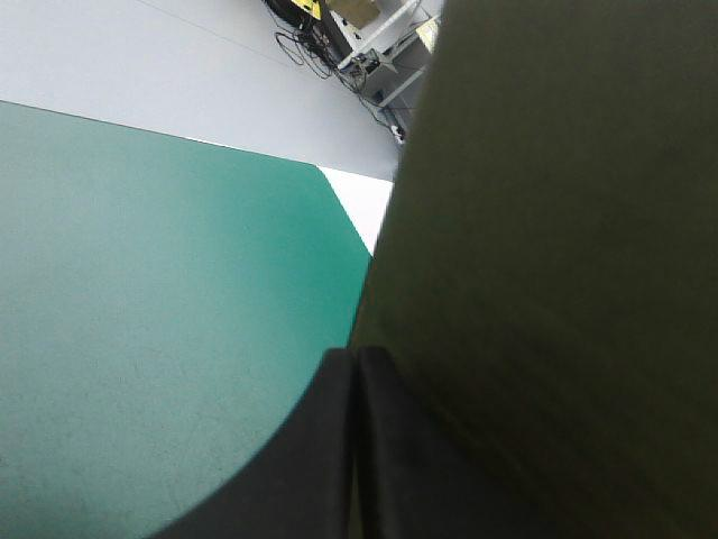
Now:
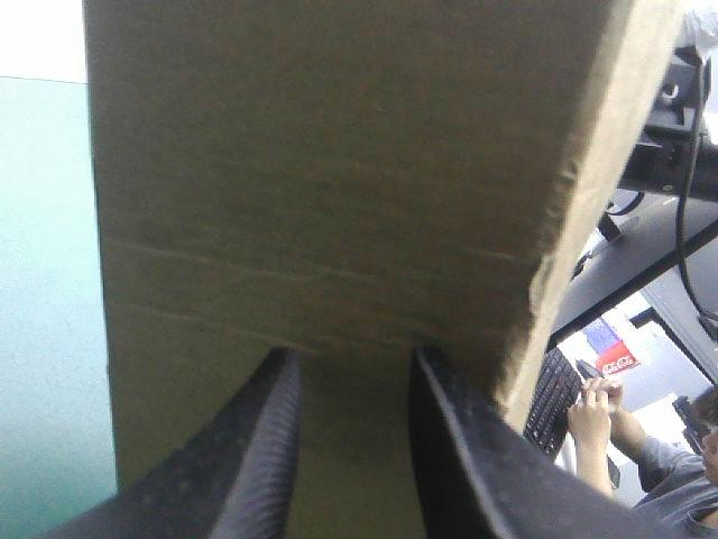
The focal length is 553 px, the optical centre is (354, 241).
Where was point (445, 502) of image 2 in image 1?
on the gripper
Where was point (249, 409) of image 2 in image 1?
on the gripper
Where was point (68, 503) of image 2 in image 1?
out of view
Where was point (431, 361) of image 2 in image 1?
on the gripper
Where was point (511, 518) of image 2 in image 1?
on the gripper
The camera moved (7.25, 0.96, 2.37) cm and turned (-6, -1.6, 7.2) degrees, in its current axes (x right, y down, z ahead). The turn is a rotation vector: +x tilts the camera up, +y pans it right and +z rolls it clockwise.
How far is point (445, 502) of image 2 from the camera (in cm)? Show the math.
Same point in image 1: it moves with the camera, so can't triangulate
Depth ≈ 8.6 cm
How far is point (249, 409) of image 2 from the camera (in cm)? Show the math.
Same point in image 1: it moves with the camera, so can't triangulate
Depth ≈ 8.9 cm
